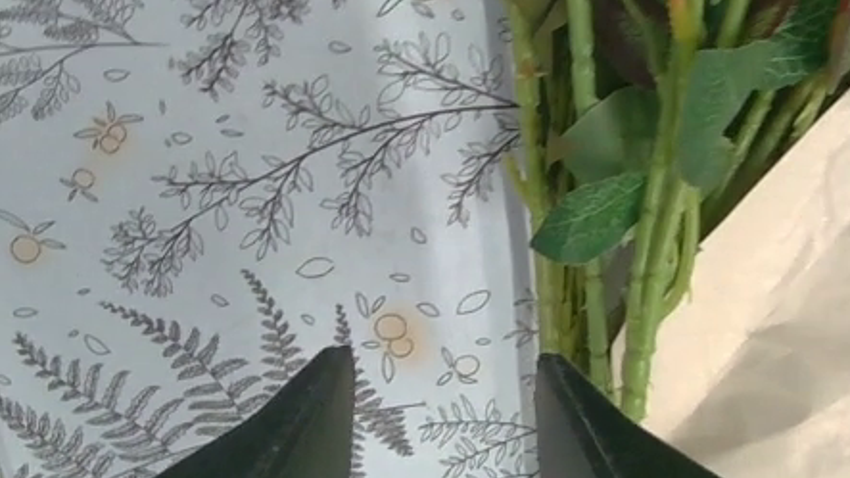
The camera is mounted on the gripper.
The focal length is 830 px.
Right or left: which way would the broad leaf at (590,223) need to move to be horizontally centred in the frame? left
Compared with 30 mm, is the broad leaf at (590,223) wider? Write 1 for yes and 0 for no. 0
